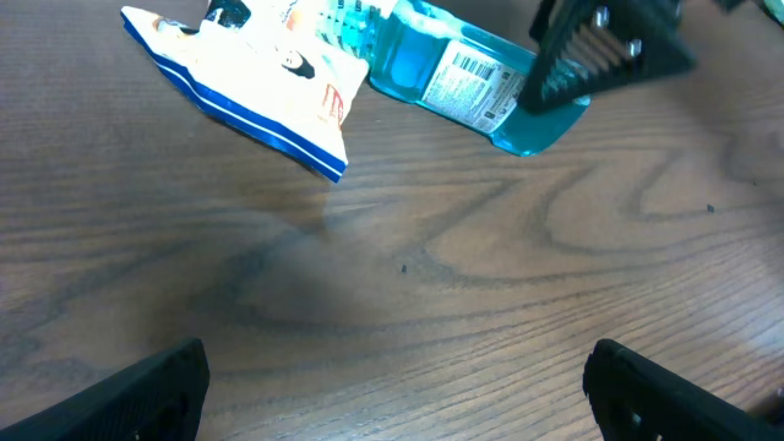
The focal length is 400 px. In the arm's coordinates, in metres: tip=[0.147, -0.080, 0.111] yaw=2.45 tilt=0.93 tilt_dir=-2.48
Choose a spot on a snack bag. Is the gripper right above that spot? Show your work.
Snack bag: at (262, 75)
Going straight down, the gripper lands at: (323, 384)
Error right in the image ≈ -0.050 m
Error up in the image ≈ 0.133 m
Image right, in the arm's axes = (cos(yaw), sin(yaw)) = (cos(2.45), sin(2.45)) = (-0.770, 0.638)
Image up, in the arm's axes = (-sin(yaw), cos(yaw)) = (-0.638, -0.770)
Move = error right · image right + error up · image up = -0.050 · (-0.770, 0.638) + 0.133 · (-0.638, -0.770) = (-0.046, -0.134) m
New position = tip + move = (0.147, -0.080) + (-0.046, -0.134) = (0.101, -0.214) m
Distance to move = √((-0.046)² + (-0.134)²) = 0.142 m
Lined up (within 0.02 m)? 0.142 ≥ 0.02, so no
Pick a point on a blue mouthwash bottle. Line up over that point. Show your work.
Blue mouthwash bottle: at (447, 67)
Going straight down, the gripper lands at: (323, 384)
Error right in the image ≈ 0.056 m
Error up in the image ≈ 0.188 m
Image right, in the arm's axes = (cos(yaw), sin(yaw)) = (cos(2.45), sin(2.45)) = (-0.770, 0.638)
Image up, in the arm's axes = (-sin(yaw), cos(yaw)) = (-0.638, -0.770)
Move = error right · image right + error up · image up = 0.056 · (-0.770, 0.638) + 0.188 · (-0.638, -0.770) = (-0.163, -0.109) m
New position = tip + move = (0.147, -0.080) + (-0.163, -0.109) = (-0.016, -0.189) m
Distance to move = √((-0.163)² + (-0.109)²) = 0.196 m
Already lined up (within 0.02 m)? 0.196 ≥ 0.02, so no
